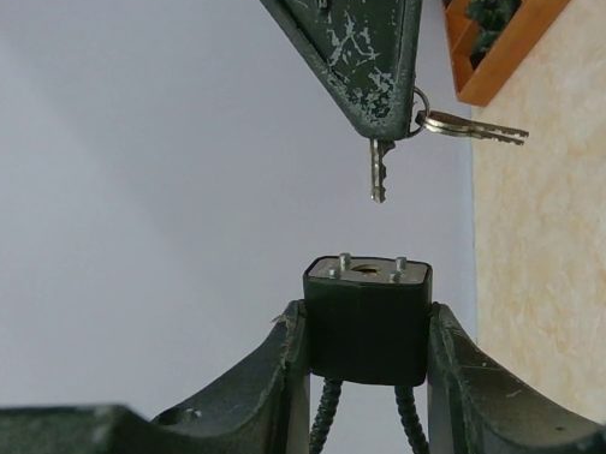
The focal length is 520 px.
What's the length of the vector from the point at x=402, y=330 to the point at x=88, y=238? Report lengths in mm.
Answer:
610 mm.
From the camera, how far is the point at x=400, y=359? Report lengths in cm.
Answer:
12.9 cm.
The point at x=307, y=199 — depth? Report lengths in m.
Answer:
0.730 m.
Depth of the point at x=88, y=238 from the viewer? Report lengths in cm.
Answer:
66.8 cm.
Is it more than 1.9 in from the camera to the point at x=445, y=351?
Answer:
Yes.
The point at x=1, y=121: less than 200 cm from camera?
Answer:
Yes.
